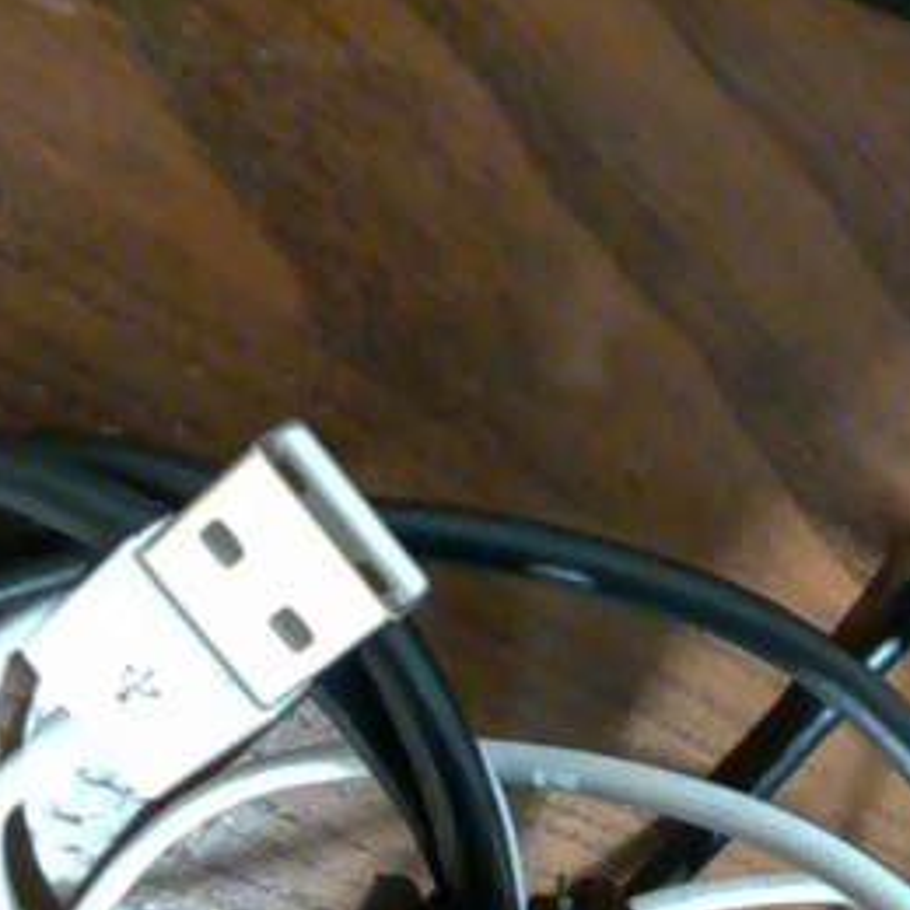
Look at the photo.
the white USB plug at pixel 253,589 width across (centimeters): 1.3
the white USB plug at pixel 253,589 depth estimate (centimeters): 6.7
